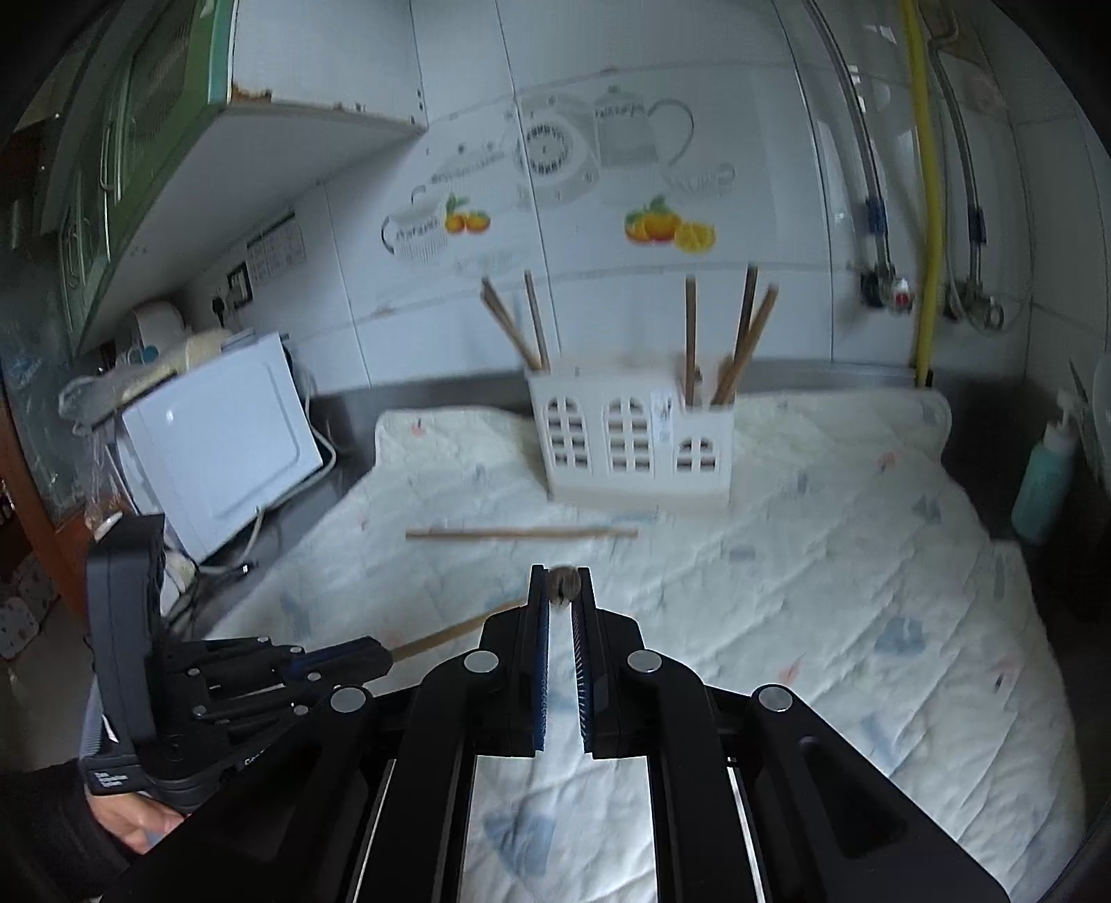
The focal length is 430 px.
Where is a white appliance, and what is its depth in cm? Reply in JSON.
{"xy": [210, 449], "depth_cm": 45.5}
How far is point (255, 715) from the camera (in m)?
0.124
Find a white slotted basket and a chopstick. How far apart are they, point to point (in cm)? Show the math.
White slotted basket: pixel (623, 443), depth ~ 39.1 cm
Chopstick: pixel (491, 299), depth ~ 34.6 cm
Offset across the image ~ 17.0 cm
Depth offset = 39.1 - 34.6 = 4.5 cm
Total distance = sqrt(offset across the image**2 + depth offset**2) = sqrt(17.0**2 + 4.5**2) = 17.6 cm
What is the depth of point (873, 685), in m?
0.191
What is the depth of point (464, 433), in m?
0.576
